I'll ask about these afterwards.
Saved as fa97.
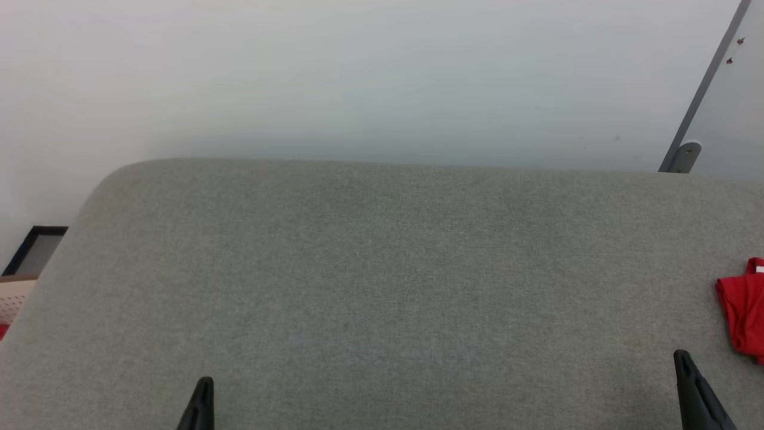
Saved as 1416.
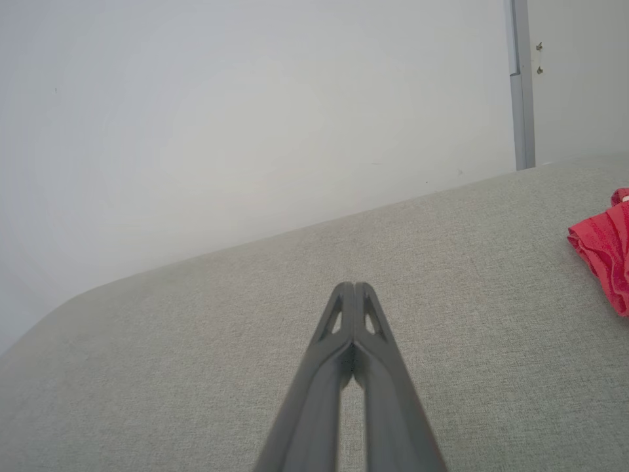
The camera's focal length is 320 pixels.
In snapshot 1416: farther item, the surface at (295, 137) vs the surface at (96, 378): the surface at (295, 137)
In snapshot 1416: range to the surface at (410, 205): 434 millimeters
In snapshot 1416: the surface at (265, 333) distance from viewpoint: 312 millimeters
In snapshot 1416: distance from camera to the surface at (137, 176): 695 millimeters
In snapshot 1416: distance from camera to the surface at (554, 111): 566 millimeters
